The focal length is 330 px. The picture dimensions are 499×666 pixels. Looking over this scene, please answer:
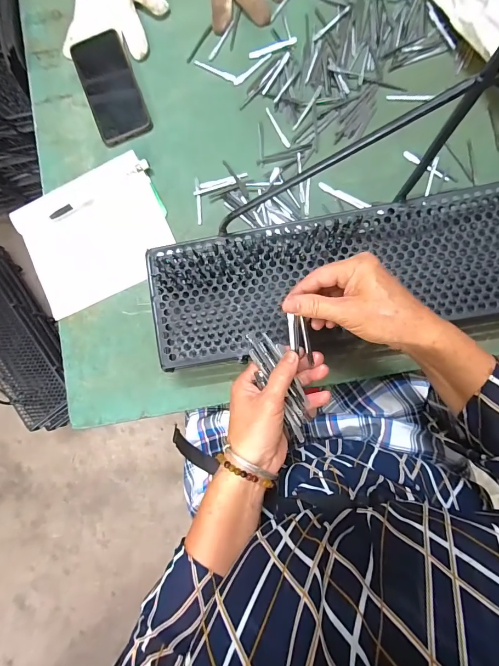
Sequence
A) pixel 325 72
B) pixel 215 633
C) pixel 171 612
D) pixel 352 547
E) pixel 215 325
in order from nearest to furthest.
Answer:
pixel 215 633
pixel 352 547
pixel 171 612
pixel 215 325
pixel 325 72

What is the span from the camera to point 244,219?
17.76 inches

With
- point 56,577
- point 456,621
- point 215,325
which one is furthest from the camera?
point 56,577

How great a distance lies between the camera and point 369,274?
27.8 centimetres

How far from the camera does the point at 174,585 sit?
0.290 meters

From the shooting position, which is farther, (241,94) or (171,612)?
(241,94)

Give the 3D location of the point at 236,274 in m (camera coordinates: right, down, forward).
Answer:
(-0.016, -0.068, 0.386)

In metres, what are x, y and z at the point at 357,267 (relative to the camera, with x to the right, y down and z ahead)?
(0.092, -0.055, 0.284)

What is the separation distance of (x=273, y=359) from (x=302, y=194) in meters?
0.251

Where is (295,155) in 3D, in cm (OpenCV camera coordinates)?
(6.4, -24.4, 45.8)

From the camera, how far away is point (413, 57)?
0.464m

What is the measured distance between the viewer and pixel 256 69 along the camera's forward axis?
0.480 metres

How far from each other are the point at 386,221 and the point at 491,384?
205 mm

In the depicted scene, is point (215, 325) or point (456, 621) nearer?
point (456, 621)

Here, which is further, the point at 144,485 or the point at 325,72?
the point at 144,485

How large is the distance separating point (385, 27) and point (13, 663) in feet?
6.145

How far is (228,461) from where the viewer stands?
0.953ft

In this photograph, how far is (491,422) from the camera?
0.279m

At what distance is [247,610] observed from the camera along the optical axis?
224 mm

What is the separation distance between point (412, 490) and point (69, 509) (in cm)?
108.9

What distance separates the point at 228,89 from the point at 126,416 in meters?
0.483

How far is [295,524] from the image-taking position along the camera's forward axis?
0.949 feet

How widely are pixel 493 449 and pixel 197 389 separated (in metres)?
0.326
